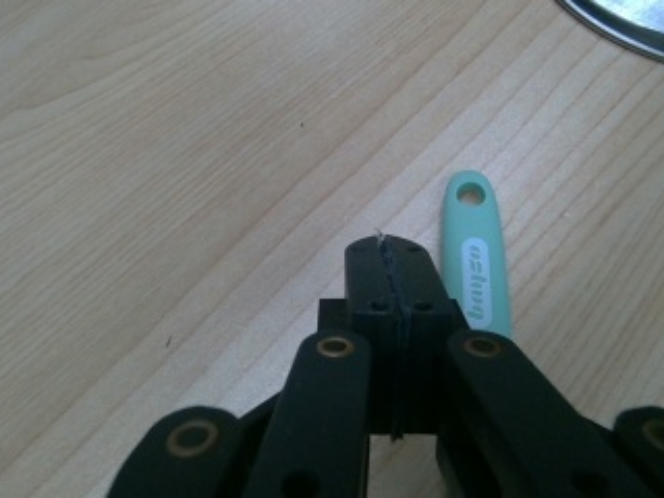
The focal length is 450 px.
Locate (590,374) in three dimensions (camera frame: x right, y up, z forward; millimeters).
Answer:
(67, -32, 115)

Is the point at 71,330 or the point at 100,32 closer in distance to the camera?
the point at 71,330

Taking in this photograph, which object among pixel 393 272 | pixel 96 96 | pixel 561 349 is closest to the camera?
pixel 393 272

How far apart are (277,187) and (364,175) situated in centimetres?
2.8

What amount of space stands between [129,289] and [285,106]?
7.8cm

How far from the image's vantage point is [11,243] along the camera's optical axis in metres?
0.150

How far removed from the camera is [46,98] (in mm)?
169

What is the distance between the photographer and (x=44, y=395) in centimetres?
13.2

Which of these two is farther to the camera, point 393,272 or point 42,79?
point 42,79

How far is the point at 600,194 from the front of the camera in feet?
0.427

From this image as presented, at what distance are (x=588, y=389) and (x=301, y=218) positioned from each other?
3.59 inches

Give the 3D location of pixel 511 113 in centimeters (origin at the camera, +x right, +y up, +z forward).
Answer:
(5.7, 4.3, 14.2)

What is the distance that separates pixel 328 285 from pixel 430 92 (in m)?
0.073

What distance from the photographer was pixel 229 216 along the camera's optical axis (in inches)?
5.63

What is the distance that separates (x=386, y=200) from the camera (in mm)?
138

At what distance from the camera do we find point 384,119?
0.148 meters

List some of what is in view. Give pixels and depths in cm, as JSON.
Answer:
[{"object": "handle", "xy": [476, 272], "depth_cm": 12.1}]

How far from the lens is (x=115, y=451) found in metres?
0.124
